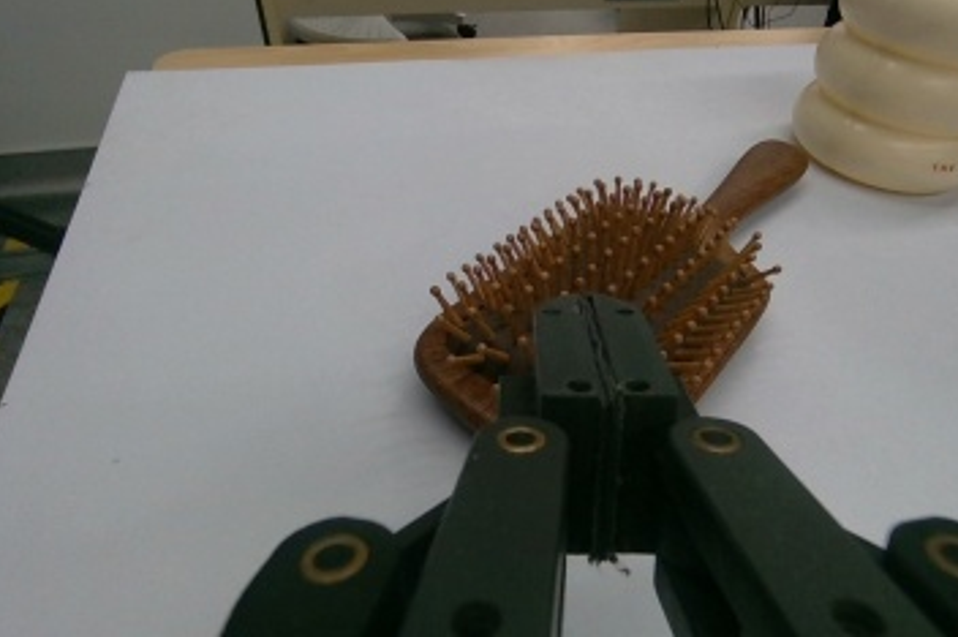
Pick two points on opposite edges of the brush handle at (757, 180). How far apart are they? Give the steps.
Real size ~ 2.3 cm
Endpoints: (738, 161), (771, 194)
Size in pixels = sqrt((771 - 738)**2 + (194 - 161)**2) = 47 px
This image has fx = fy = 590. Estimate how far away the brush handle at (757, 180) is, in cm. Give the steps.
Depth = focal length * real size / size in pixels = 590 * 2.3 / 47 = 28.9 cm
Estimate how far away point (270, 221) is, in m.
0.253
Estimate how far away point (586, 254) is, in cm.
19.5
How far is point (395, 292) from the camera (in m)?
0.226
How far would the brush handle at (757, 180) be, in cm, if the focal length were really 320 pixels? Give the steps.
Depth = focal length * real size / size in pixels = 320 * 2.3 / 47 = 15.7 cm
